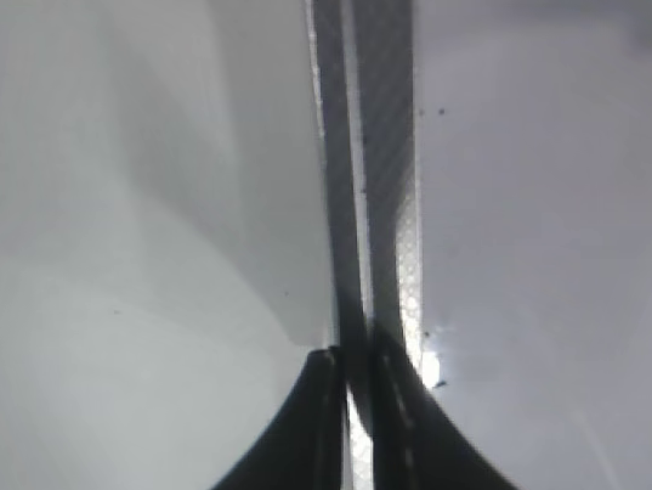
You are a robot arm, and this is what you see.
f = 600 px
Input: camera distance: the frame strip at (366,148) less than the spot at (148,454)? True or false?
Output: true
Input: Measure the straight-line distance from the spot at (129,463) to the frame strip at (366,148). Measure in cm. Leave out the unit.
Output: 10.3
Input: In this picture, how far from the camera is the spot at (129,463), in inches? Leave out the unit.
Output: 6.1
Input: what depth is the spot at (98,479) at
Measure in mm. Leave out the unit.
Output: 158
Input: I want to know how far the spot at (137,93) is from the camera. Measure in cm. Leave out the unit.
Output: 11.1
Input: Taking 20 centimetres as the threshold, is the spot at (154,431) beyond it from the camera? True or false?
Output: false
